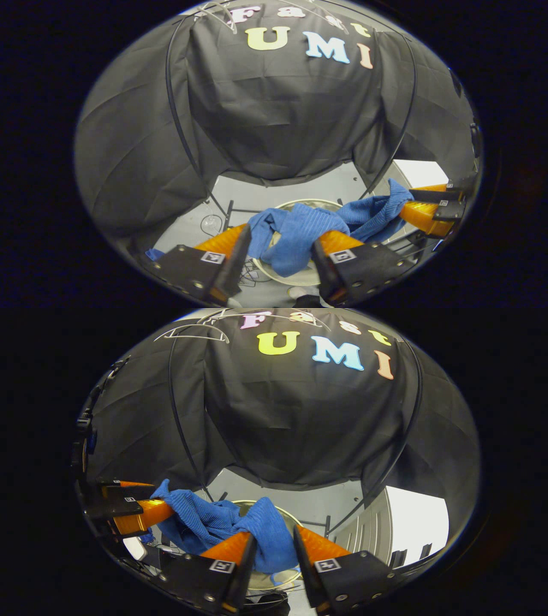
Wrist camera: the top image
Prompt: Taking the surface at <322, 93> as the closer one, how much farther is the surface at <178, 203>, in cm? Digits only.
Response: 14.1

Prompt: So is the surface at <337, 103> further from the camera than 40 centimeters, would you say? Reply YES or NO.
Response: YES.

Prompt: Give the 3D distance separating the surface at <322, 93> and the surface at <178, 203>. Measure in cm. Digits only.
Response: 142.0

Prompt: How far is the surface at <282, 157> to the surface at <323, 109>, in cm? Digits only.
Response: 49.9

